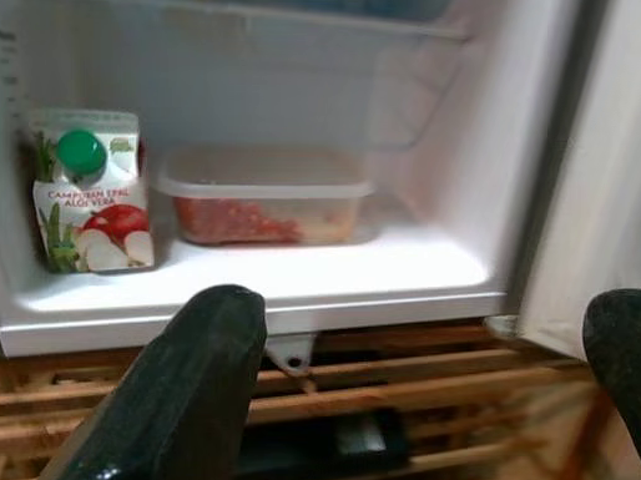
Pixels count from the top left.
1. How long is the juice carton in reality?
~0.111 m
